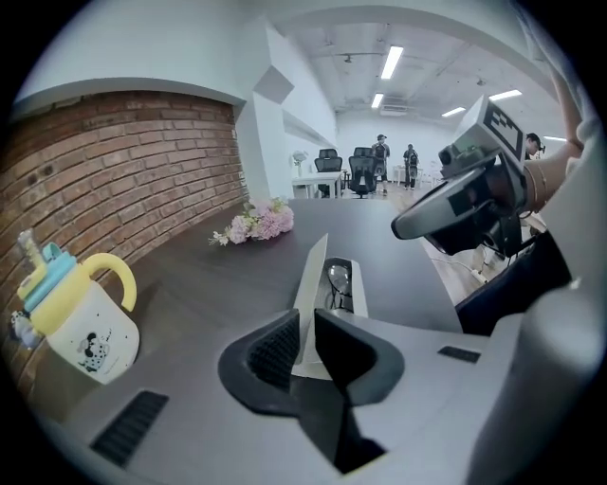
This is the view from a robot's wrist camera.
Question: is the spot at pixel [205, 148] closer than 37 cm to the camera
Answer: No

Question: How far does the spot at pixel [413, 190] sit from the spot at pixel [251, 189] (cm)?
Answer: Roughly 488.4 cm

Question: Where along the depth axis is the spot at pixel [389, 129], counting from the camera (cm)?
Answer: Roughly 354.8 cm

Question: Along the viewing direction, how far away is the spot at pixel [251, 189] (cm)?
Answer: Roughly 101.8 cm

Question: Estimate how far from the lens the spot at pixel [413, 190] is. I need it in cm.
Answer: Roughly 374.5 cm

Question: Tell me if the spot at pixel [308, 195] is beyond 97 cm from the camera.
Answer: Yes

